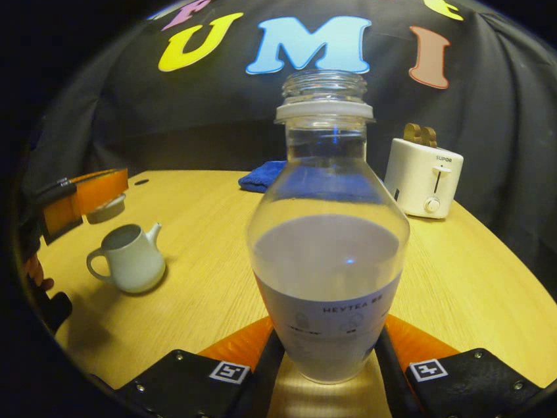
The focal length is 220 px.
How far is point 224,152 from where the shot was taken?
601 millimetres

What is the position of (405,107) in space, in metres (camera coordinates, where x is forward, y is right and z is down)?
(0.418, 0.310, -0.318)

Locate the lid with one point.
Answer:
(106,211)

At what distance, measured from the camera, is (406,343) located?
2.90 inches

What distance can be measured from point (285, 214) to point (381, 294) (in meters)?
0.049

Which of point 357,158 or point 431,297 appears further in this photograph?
point 431,297

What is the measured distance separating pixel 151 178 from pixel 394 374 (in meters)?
0.798

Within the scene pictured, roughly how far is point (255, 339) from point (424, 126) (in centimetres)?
61.7

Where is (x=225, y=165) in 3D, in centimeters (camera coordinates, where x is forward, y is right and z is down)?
(62.0, -16.8, -15.0)

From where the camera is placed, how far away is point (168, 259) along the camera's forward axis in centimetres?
25.9

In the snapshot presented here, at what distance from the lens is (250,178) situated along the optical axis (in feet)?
1.553

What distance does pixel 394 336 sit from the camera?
8.4 cm

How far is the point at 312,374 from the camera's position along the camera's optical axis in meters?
0.097

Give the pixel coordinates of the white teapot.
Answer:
(127, 256)

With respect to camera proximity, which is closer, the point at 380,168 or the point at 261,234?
the point at 261,234

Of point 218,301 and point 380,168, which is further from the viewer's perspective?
point 380,168

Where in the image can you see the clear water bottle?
[326, 246]

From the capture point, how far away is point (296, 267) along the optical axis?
0.214ft

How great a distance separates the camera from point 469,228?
282mm

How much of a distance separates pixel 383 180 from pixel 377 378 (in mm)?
525
